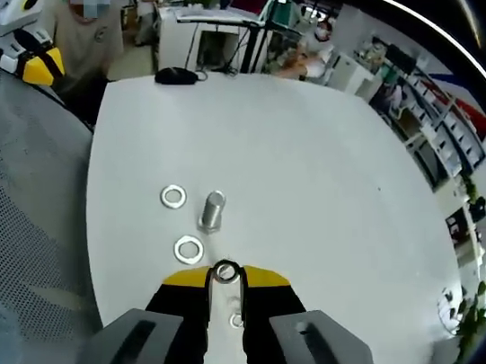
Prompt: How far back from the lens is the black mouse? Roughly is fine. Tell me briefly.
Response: The estimated depth of the black mouse from the camera is 16 in.

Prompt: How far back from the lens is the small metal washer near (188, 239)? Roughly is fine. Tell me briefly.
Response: The estimated depth of the small metal washer near (188, 239) from the camera is 9 in.

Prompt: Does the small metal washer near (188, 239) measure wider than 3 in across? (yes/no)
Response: no

